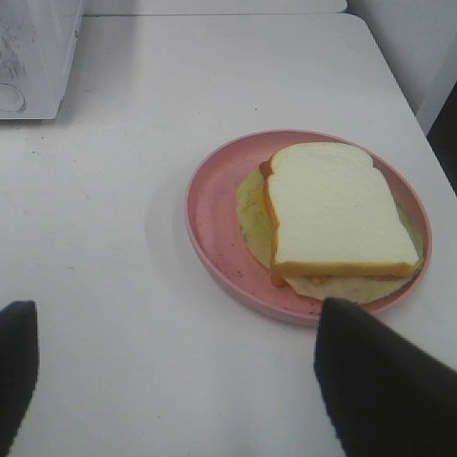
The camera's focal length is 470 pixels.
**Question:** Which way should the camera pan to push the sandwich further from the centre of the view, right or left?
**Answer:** left

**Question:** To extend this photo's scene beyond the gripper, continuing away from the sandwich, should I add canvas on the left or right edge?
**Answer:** left

